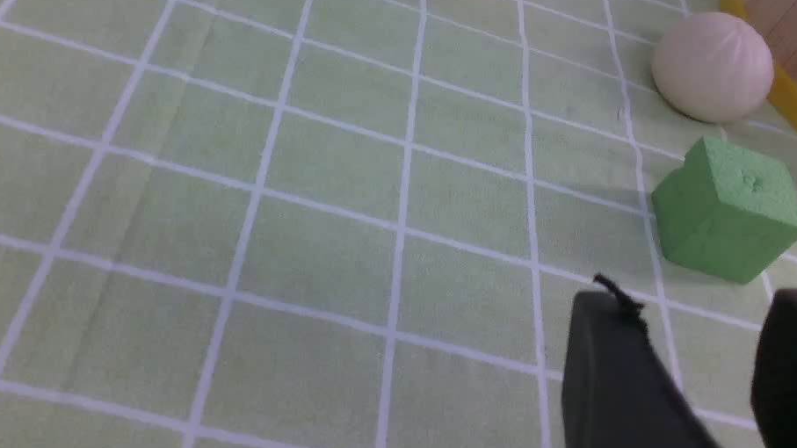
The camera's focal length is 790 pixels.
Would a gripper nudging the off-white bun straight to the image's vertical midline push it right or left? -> Left
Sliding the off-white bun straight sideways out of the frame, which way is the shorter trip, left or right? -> Right
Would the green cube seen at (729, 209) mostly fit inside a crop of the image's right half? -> Yes
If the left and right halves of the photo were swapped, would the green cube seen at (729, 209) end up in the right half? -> No
